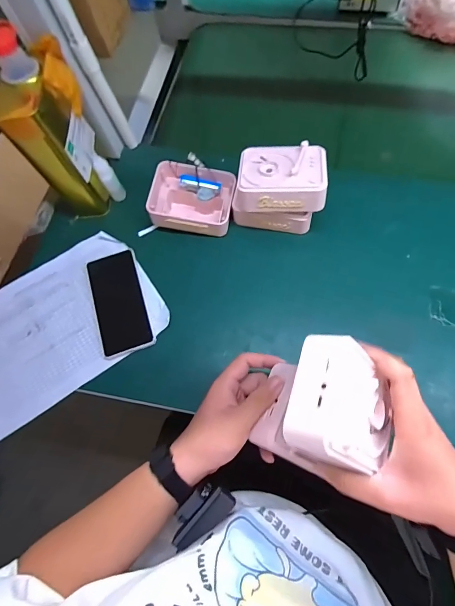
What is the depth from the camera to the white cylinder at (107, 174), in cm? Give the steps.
Edges: (94, 153), (122, 201)
Actual span across the view ~ 9.1 cm
Span in pixels = sqrt((122 - 94)**2 + (201 - 153)**2) = 56 px
Focal length ~ 340 px
Depth = focal length * actual span / span in pixels = 340 * 9.1 / 56 = 55.2 cm
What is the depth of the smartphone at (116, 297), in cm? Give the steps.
Edges: (107, 256), (132, 351)
Actual span across the view ~ 15.1 cm
Span in pixels = sqrt((132 - 107)**2 + (351 - 256)**2) = 98 px
Depth = focal length * actual span / span in pixels = 340 * 15.1 / 98 = 52.4 cm
